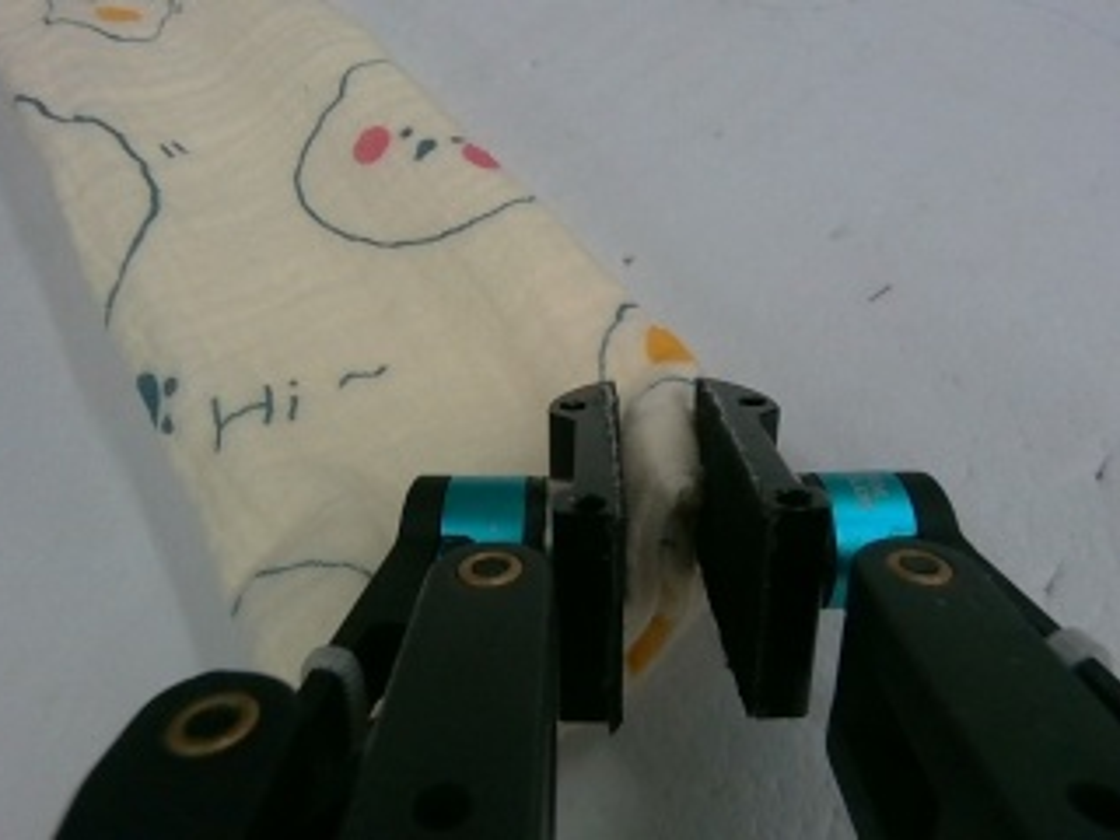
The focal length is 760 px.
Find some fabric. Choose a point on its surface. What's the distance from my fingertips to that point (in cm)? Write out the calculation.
Where the fingertips would meet: pixel (636, 463), depth ≈ 11.2 cm
Fabric: pixel (358, 309), depth ≈ 13.1 cm
Forward = object depth − fingertip depth = 13.1 − 11.2 = 1.9 cm
Right of the fingertips ≈ -4.6 cm
Down from the fingertips ≈ -2.5 cm
Distance = √(forward² + right² + down²) = √(1.9² + (-4.6)² + (-2.5)²) = 5.6 cm
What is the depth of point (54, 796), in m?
0.11
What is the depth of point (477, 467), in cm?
10.8
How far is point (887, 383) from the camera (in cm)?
11.9
